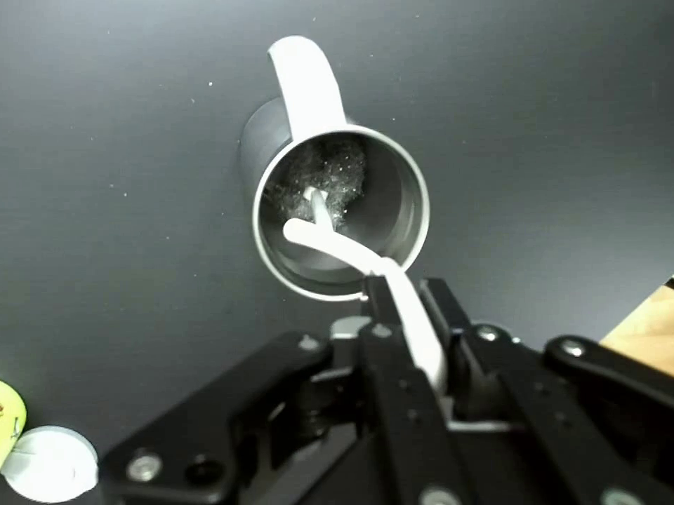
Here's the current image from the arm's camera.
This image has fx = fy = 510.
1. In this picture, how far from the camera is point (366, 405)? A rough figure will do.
approx. 11 centimetres
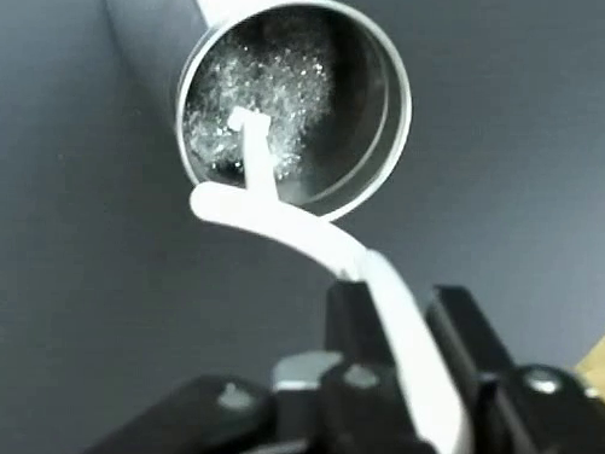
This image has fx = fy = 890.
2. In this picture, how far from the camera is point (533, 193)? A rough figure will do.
approx. 63 centimetres
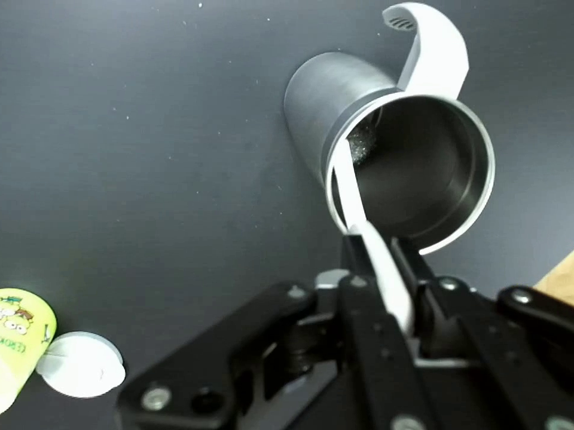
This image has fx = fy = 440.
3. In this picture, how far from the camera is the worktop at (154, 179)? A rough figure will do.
approx. 44 centimetres
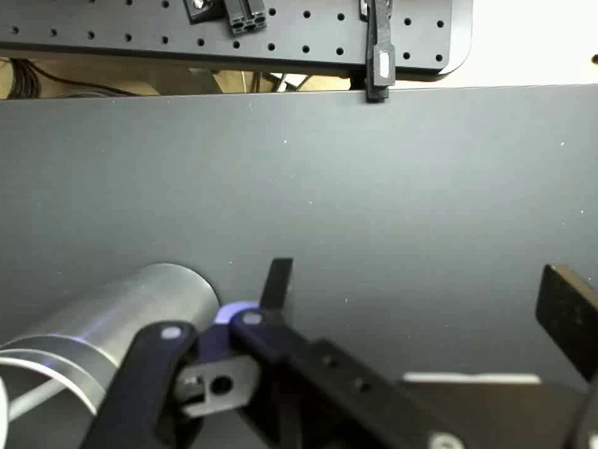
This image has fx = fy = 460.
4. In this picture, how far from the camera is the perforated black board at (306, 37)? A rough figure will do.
approx. 40 centimetres
